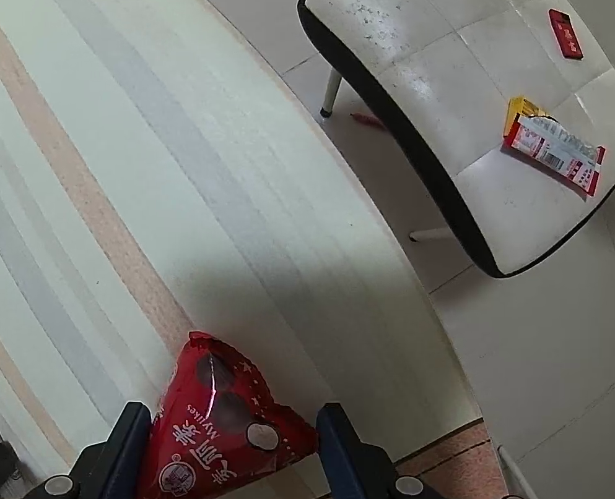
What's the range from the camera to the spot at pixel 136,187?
4.5 inches
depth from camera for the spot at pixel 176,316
4.6 inches
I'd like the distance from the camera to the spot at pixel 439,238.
30.0 inches
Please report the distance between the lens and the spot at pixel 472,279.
30.3 inches
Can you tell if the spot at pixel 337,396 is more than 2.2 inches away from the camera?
yes
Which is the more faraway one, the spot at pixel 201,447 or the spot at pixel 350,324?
the spot at pixel 350,324
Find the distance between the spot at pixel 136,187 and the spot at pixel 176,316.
1.8 inches
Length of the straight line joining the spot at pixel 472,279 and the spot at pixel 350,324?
29.1 inches
